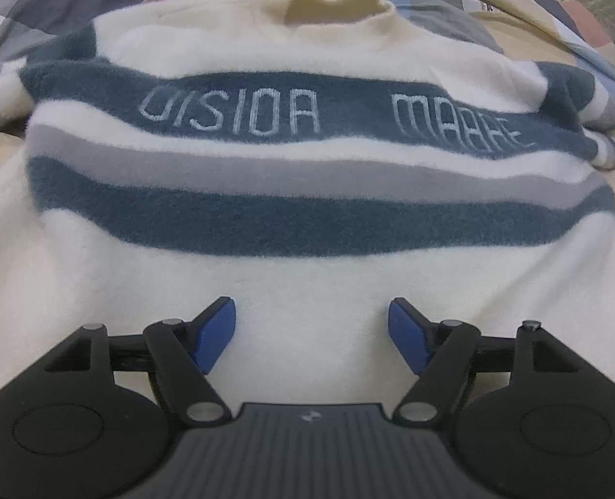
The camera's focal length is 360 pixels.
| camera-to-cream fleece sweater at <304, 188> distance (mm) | 193 |
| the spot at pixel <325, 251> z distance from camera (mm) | 176 |
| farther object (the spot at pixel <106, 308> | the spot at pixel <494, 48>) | spot at pixel <494, 48> |
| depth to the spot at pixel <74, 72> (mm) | 190 |
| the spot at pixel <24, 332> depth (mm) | 119 |
